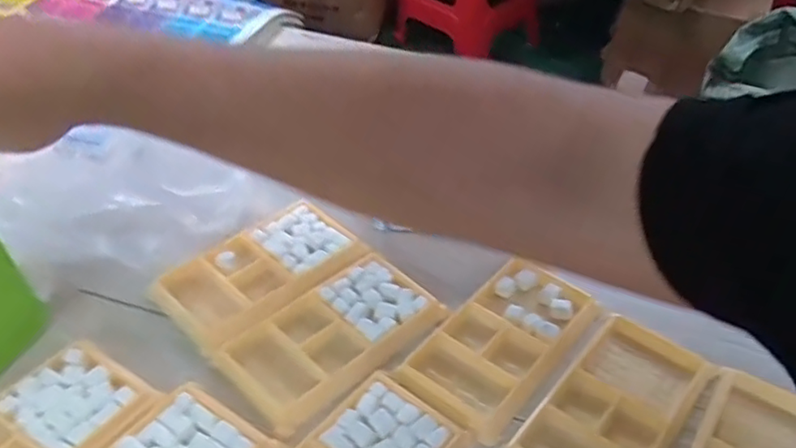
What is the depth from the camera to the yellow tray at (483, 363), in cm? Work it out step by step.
Edge pixels: (550, 272), (440, 412)
Real size parallel to the image plane ≈ 11.7 cm
Size in the image = √((550 - 440)² + (412 - 272)²) = 178 px
Focal length ≈ 610 px
Distance = focal length · real size / size in the image = 610 · 11.7 / 178 = 40.1 cm
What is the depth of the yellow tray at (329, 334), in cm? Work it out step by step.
Edge pixels: (246, 398), (408, 276)
Real size parallel to the image plane ≈ 13.3 cm
Size in the image = √((408 - 246)² + (398 - 276)²) = 203 px
Distance = focal length · real size / size in the image = 610 · 13.3 / 203 = 40.0 cm
